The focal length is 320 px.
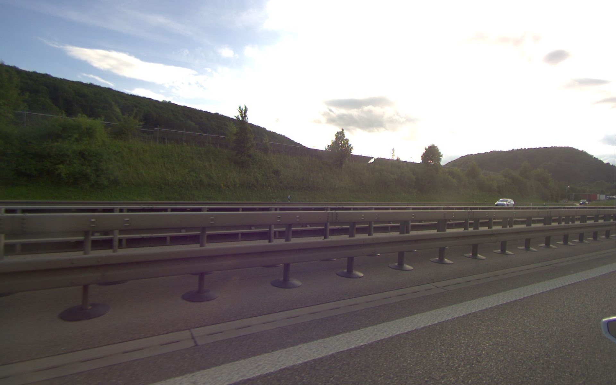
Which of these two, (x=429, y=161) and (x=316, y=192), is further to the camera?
(x=429, y=161)

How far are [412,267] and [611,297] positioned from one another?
2.94 meters

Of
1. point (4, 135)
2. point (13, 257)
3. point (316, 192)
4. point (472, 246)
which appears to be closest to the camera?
point (13, 257)

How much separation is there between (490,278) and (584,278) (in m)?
1.90

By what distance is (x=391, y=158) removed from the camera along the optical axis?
52.5 m

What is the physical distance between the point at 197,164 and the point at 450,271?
28.3 metres

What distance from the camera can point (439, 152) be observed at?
2286 inches

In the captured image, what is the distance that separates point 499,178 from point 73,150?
81973 mm

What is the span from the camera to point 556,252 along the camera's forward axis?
8.59m

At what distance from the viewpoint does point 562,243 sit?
9842 millimetres

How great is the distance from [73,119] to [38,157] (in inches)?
144

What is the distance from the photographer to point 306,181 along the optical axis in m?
36.5

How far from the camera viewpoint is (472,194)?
62279 millimetres

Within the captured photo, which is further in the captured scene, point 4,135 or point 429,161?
point 429,161

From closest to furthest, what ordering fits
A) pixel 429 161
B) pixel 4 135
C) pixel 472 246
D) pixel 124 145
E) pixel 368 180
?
pixel 472 246
pixel 4 135
pixel 124 145
pixel 368 180
pixel 429 161

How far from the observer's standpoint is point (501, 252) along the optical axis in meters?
8.12

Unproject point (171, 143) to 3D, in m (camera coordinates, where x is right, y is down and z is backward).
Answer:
(-14.19, -5.08, -32.31)

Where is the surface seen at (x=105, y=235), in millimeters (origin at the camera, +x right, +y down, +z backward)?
(-3191, 603, -4925)

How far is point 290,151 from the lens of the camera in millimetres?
41688

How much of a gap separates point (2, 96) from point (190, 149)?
14.2 metres

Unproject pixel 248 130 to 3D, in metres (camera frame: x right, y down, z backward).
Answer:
(-6.78, -6.70, -34.39)

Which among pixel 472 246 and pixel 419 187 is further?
pixel 419 187

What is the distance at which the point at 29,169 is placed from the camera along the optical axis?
70.2 ft
